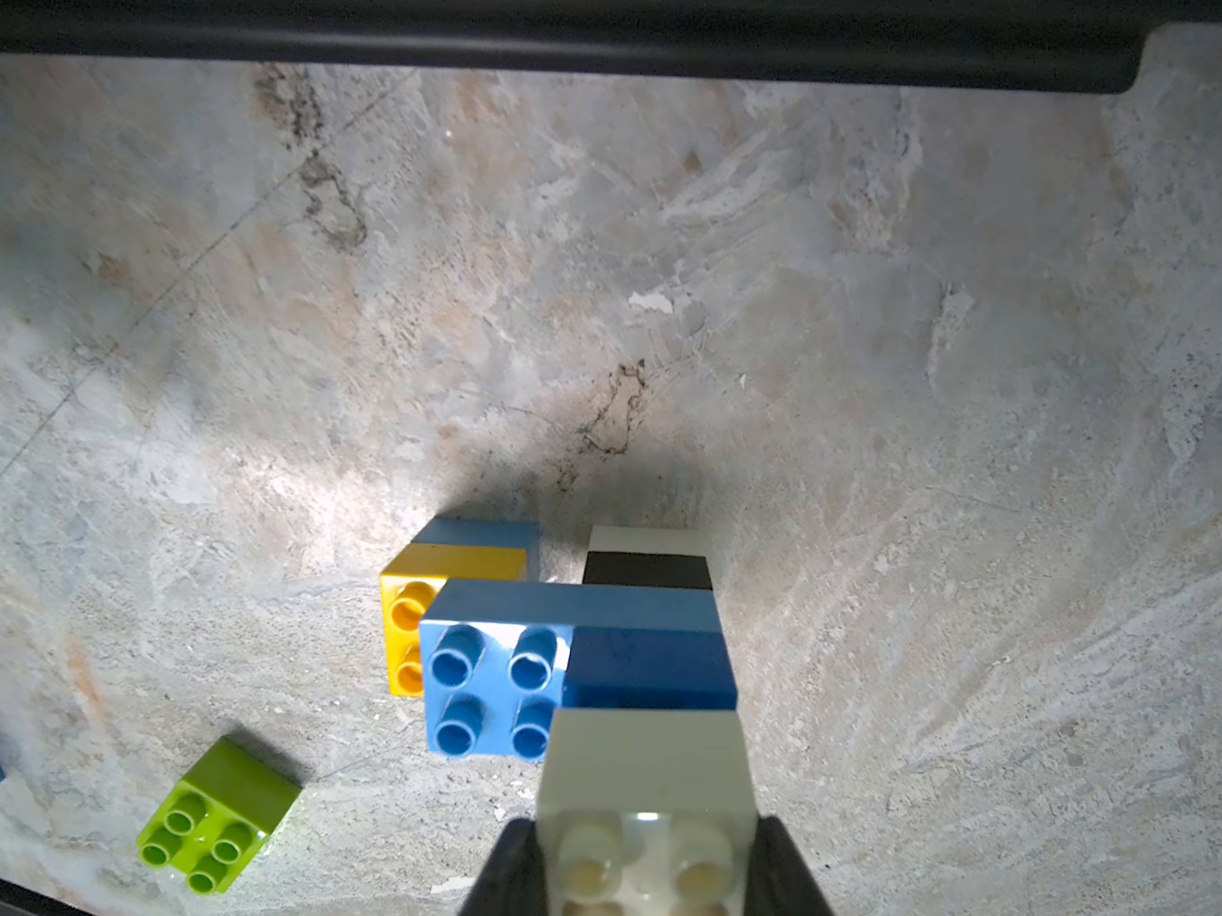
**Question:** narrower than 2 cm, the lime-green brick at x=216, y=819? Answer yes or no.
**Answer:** no

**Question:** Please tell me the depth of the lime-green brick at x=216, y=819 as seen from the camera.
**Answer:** 7.5 in

